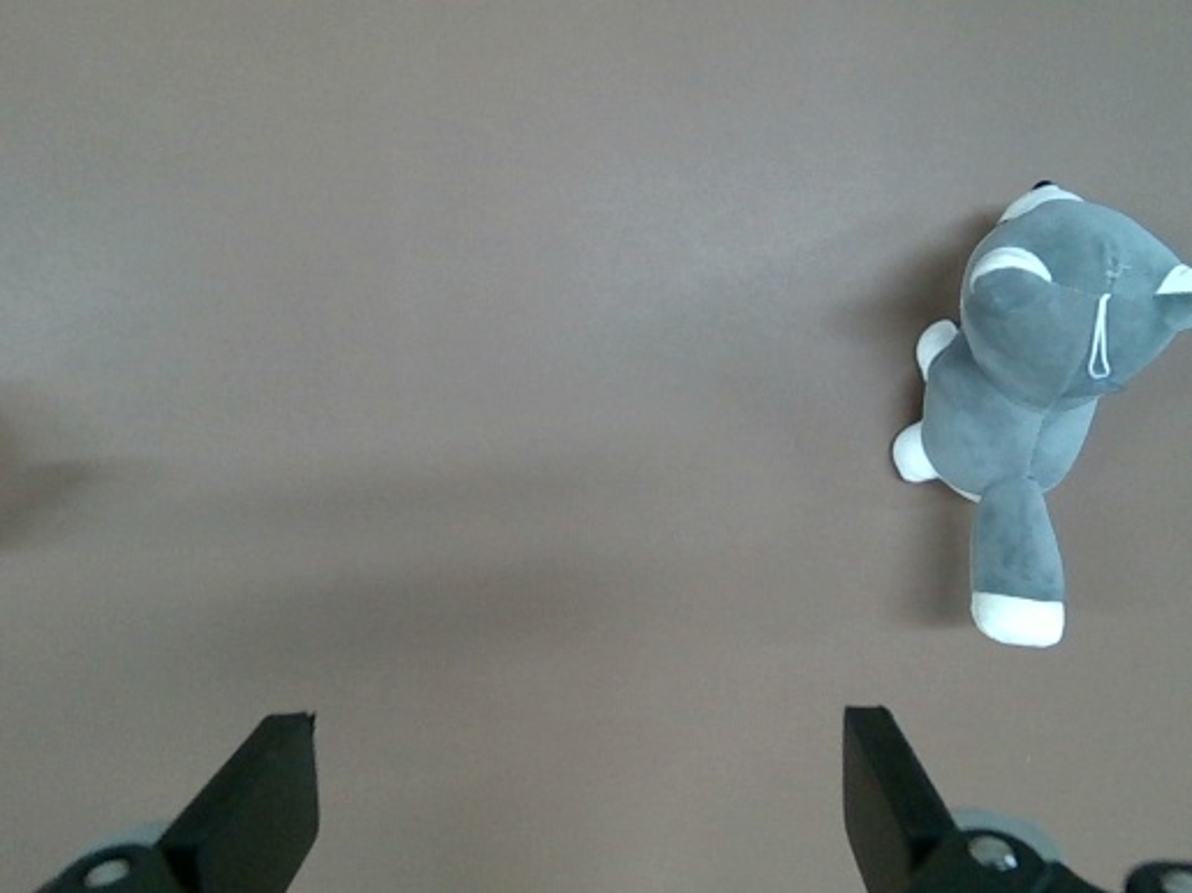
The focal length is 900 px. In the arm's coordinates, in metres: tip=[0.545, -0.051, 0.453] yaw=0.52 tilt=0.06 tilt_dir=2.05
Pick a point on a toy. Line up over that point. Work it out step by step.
Toy: pixel (1079, 297)
Spot straight below the gripper: (616, 446)
Error right in the picture ≈ 0.249 m
Error up in the picture ≈ 0.093 m
Picture right, in the arm's axes = (cos(yaw), sin(yaw)) = (cos(0.52), sin(0.52)) = (0.868, 0.497)
Picture up, in the arm's axes = (-sin(yaw), cos(yaw)) = (-0.497, 0.868)
Move = error right × picture right + error up × picture up = 0.249 × (0.868, 0.497) + 0.093 × (-0.497, 0.868) = (0.170, 0.204) m
Goal = tip + move = (0.545, -0.051) + (0.170, 0.204) = (0.715, 0.153) m
Length of the move = √(0.170² + 0.204²) = 0.266 m
Already lined up (within 0.02 m)? 0.266 ≥ 0.02, so no
